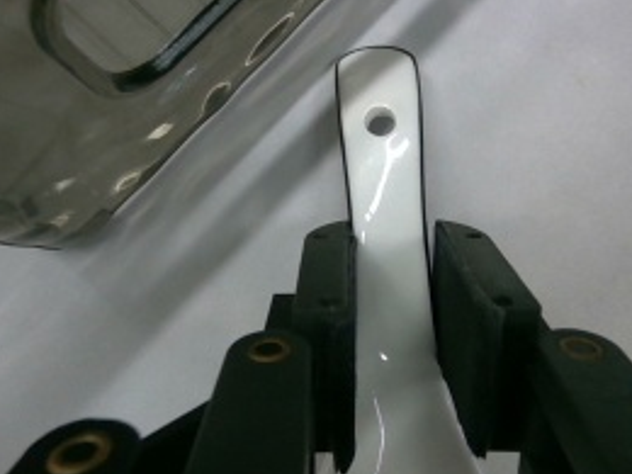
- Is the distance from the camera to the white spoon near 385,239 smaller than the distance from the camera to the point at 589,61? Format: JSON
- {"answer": true}
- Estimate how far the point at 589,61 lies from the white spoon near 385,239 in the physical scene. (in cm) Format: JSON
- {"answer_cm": 6.9}
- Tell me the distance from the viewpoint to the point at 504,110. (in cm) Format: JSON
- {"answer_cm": 11.3}
